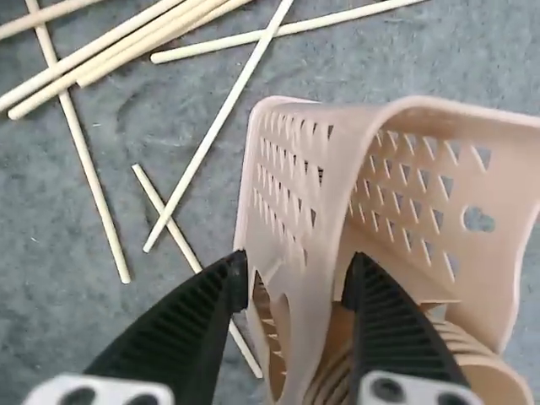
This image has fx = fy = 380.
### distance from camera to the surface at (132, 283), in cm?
Close to 25.9 centimetres.

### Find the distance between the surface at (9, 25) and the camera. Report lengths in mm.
Estimated at 197 millimetres.

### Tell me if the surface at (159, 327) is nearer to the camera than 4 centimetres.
No

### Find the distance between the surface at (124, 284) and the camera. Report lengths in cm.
It's roughly 25.7 centimetres from the lens.

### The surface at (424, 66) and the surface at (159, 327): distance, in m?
It's about 0.265 metres.

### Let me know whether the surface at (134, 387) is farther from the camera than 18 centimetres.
No

